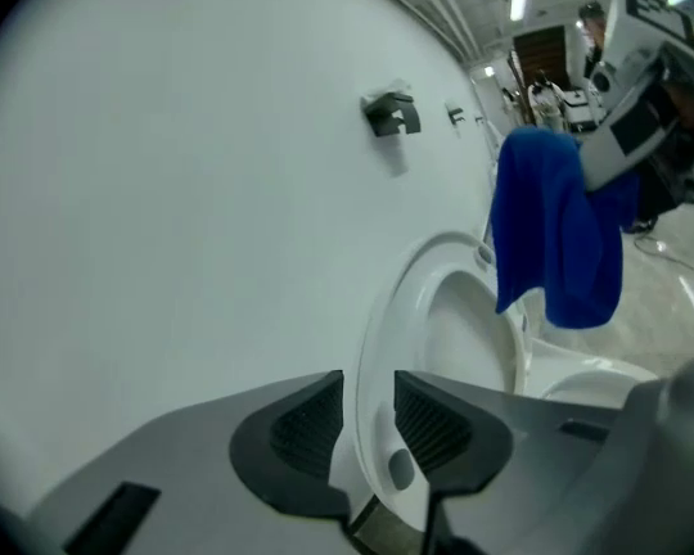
Input: What depth does the camera see point (293,288) at, in mm?
Output: About 359 millimetres.
Input: What distance is point (424,413) from the camera at, in mm?
Output: About 74 millimetres.
Input: how far away is point (305,280) from point (424,413)
I need it in mm.
Output: About 327 millimetres.
Input: Kindly provide the distance between point (296,307) and point (305,183). I need it in mm.
Output: About 253 millimetres.
Input: Give me the depth of point (270,320). I need it in mm.
Output: About 329 millimetres.
Input: Tell me the distance between the camera and point (305,183). I need it in mm.
Output: About 379 millimetres.
Input: So which is further, point (220,320) or point (305,280)?
Output: Point (305,280).
Input: What's the z-distance of point (296,307) from the camera, in mm?
Output: About 360 millimetres.
